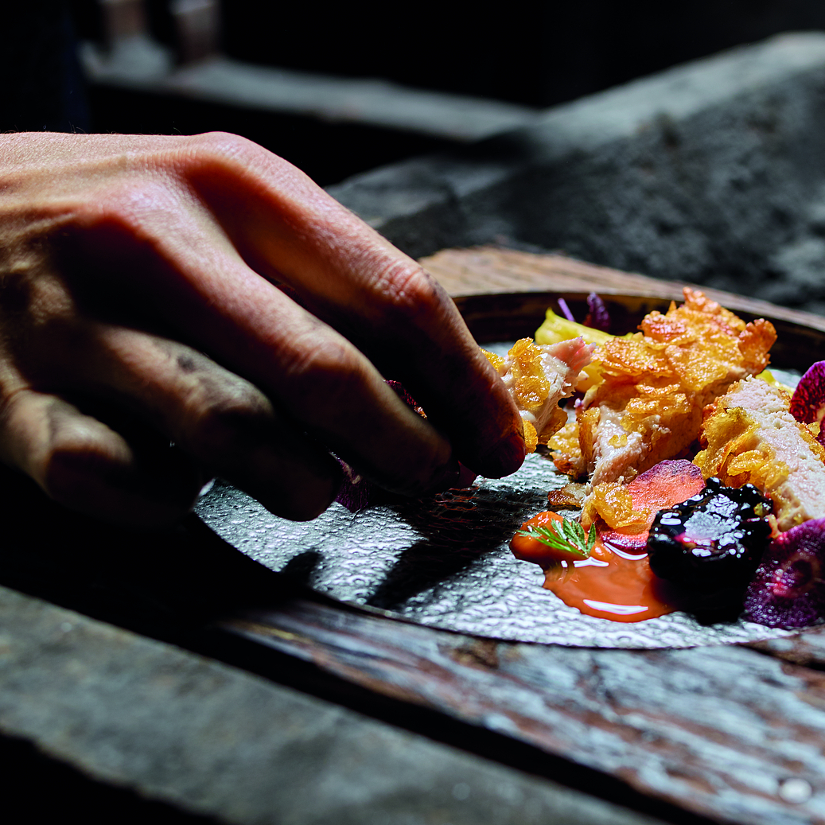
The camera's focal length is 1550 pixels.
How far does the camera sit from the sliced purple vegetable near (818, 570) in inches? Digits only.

13.2

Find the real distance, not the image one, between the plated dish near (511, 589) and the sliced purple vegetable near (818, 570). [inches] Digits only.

2.7

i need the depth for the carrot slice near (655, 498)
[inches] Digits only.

14.5

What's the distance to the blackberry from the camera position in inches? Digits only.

13.3

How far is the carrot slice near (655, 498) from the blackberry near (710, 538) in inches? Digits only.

1.3

